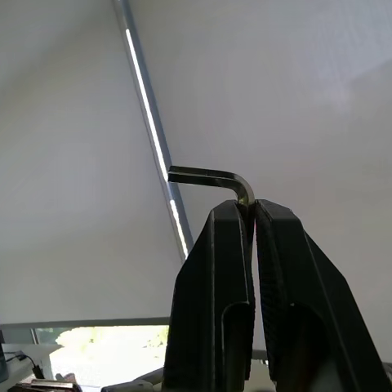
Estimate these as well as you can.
In camera coordinates, the loose hex key at (205, 176) has a depth of 11.0cm.
From the lens, the surface at (27, 358) is about 101.2cm away.
The depth of the surface at (113, 176) is 87.6cm.
As far as I can tell, the surface at (217, 176) is 10.9cm from the camera.
As far as I can tell, the surface at (367, 27) is 51.4cm from the camera.
